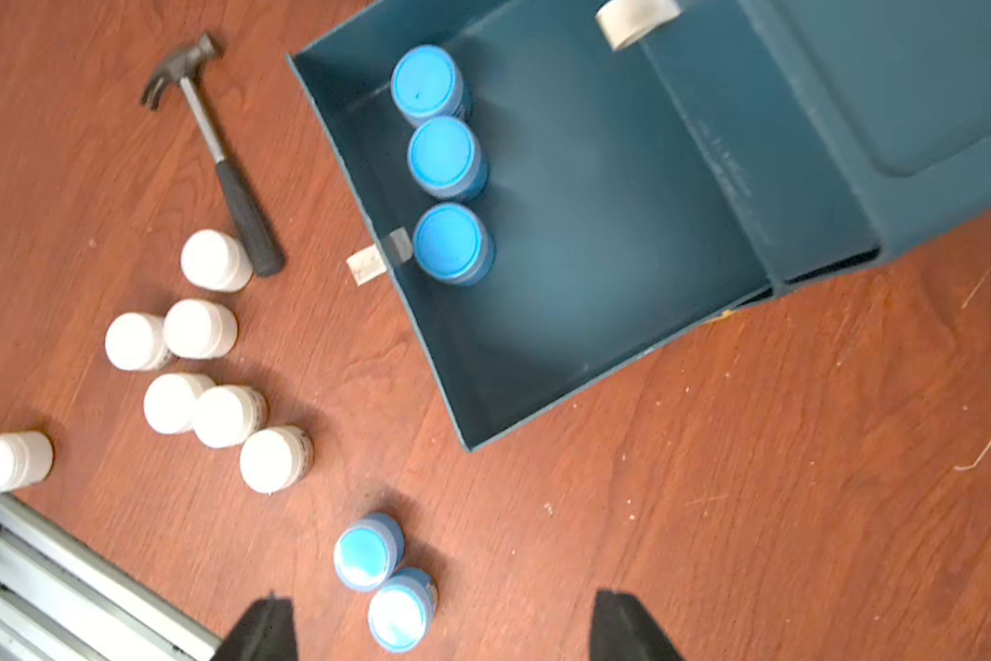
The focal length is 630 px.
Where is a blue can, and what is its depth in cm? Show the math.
Location: (424, 78)
Opposite edges: (391, 90), (463, 78)
Span in pixels = √((463 − 391)² + (90 − 78)²) = 73 px
Real span ≈ 3.4 cm
Depth = focal length × real span ÷ span in pixels = 630 × 3.4 ÷ 73 = 29.3 cm
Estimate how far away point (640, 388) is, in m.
0.36
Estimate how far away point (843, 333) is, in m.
0.34
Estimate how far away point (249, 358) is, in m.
0.41
